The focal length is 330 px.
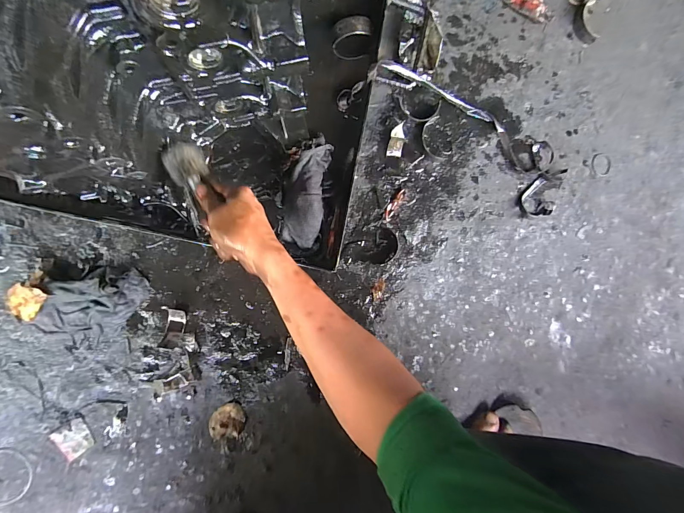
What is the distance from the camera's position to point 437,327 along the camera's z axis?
55.7 cm

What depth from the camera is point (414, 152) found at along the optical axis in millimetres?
548

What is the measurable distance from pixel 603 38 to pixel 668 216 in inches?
14.06

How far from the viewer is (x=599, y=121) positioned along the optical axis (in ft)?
2.003

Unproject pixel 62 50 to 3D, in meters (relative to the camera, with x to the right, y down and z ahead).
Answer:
(-0.206, -0.152, 0.243)

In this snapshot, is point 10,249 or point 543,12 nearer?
point 10,249

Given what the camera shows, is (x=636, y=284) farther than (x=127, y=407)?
Yes

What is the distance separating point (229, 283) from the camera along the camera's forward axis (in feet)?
1.663

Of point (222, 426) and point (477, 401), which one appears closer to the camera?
point (222, 426)

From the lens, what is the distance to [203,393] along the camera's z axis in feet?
1.649

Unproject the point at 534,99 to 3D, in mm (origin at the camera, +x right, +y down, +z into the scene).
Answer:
(345, -281, 592)

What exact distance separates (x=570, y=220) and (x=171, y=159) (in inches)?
25.73

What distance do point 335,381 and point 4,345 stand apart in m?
0.501

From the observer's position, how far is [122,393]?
0.490 meters

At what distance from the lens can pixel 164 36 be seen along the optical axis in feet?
0.882

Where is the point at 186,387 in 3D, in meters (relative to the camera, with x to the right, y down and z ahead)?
(-0.235, 0.199, 0.499)

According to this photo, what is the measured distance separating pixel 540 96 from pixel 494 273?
1.088 feet

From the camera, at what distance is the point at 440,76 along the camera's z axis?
557 mm

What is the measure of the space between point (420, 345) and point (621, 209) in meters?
0.460

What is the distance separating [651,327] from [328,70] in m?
0.747

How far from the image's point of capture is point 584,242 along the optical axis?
1.982ft
